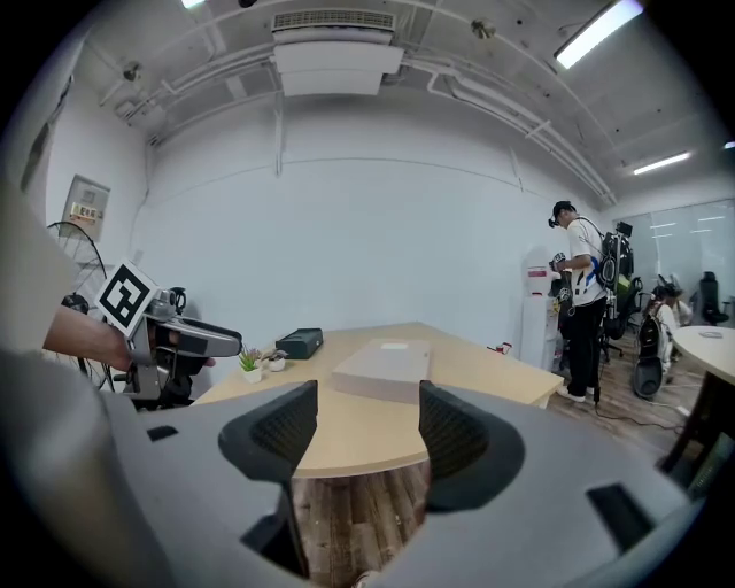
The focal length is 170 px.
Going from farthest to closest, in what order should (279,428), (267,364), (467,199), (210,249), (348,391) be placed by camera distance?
(467,199), (210,249), (267,364), (348,391), (279,428)

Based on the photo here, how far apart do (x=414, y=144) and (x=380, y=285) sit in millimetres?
1320

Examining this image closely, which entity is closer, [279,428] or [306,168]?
[279,428]

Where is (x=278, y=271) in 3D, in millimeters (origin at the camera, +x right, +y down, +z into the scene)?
(-622, -164, 1120)

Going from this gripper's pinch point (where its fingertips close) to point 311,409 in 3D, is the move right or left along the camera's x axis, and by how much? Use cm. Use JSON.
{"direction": "left", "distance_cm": 3.0}

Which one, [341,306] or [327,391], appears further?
[341,306]

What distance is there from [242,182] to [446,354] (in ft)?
5.819

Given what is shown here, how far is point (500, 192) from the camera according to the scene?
135.5cm

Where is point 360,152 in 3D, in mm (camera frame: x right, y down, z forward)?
(-65, -1163, 1172)

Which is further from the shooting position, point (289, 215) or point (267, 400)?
point (289, 215)

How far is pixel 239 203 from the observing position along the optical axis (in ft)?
3.483

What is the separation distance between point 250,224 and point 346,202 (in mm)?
725

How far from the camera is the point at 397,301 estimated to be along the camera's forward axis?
1233mm

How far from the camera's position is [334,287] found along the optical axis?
1.173 metres

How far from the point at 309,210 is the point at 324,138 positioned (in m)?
0.706

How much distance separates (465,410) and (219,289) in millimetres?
1527

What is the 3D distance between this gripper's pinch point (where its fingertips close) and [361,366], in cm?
36.0

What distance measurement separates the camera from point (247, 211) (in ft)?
3.524

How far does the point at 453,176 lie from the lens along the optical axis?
128.0 cm

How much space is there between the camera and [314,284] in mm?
1154

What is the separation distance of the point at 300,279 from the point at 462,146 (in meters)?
1.990

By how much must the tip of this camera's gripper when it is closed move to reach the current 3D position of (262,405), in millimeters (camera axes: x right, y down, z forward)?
(-46, 2, -37)

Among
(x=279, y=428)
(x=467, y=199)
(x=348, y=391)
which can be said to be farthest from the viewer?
(x=467, y=199)

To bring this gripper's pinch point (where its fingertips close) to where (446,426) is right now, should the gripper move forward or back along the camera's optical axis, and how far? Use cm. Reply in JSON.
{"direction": "back", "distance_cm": 3.2}

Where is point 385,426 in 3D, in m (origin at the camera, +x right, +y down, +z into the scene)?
(0.033, 0.250, 0.282)

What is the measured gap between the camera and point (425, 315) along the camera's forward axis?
1.263 metres

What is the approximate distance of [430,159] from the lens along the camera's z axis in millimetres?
1250
